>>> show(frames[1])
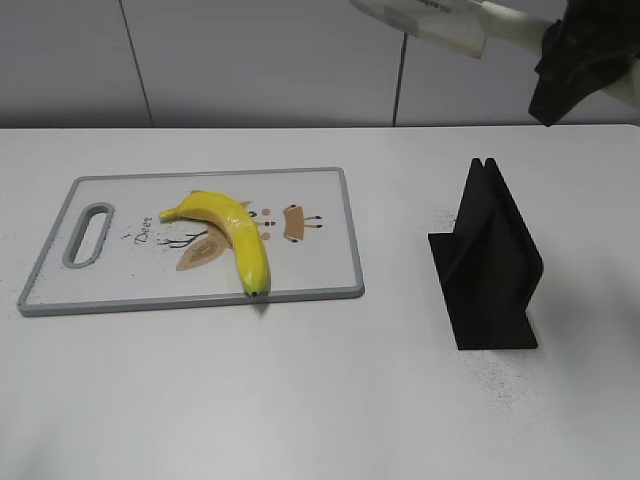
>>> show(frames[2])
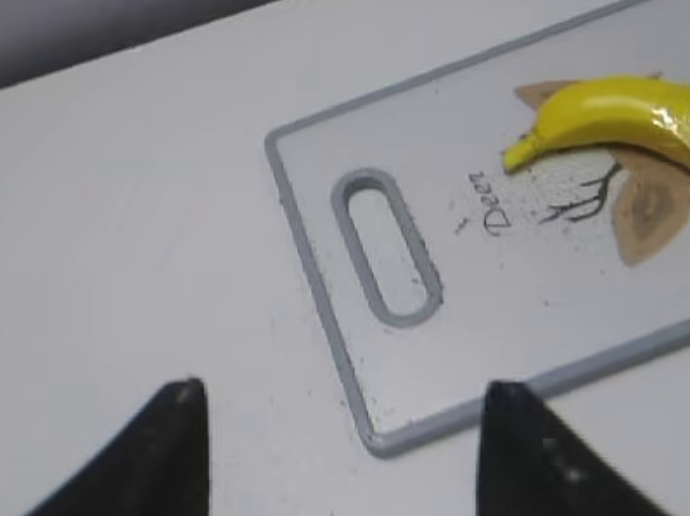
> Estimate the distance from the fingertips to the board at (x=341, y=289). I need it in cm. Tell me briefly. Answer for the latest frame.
About 34.8 cm.
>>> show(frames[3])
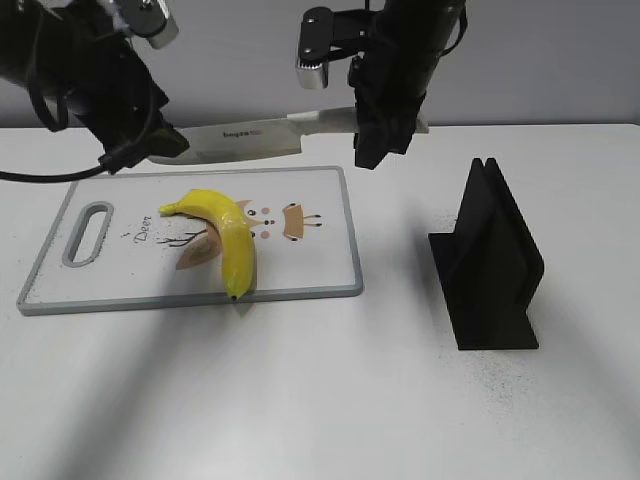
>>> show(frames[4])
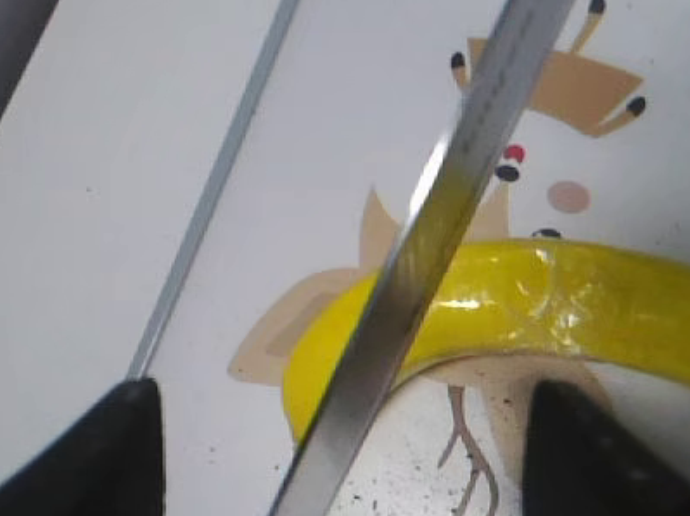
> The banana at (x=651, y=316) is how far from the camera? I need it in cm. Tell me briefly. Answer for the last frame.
I'd say 23.5 cm.
